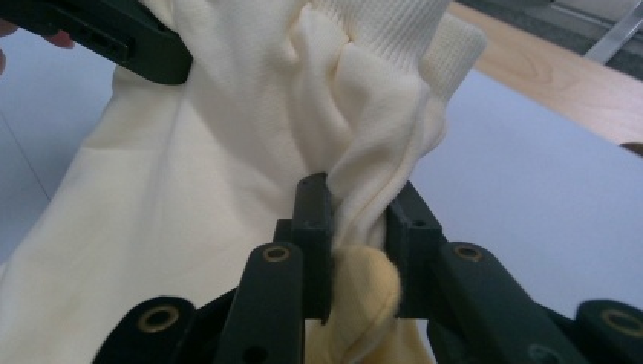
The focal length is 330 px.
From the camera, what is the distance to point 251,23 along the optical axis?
8.9 cm

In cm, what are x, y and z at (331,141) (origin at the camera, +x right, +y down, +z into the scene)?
(0.3, -1.1, 9.1)

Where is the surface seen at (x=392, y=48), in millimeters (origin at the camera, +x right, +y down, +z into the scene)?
(17, -32, 80)

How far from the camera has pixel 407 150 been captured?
0.083m

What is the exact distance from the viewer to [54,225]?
158 mm

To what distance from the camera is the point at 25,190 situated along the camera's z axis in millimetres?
236

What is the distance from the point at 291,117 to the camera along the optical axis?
9.5cm

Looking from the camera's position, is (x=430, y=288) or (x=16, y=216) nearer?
(x=430, y=288)

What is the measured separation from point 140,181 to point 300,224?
0.099m

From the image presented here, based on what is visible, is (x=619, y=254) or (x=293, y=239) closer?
(x=293, y=239)

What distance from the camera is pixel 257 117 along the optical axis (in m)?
0.096

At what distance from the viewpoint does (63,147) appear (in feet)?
0.836

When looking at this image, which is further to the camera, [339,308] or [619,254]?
[619,254]

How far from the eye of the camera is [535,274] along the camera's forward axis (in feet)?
0.600

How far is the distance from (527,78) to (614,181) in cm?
11.6

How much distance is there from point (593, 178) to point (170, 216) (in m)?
0.245

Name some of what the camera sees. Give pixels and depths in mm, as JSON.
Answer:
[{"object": "ribbed hem", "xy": [395, 28], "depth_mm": 78}]
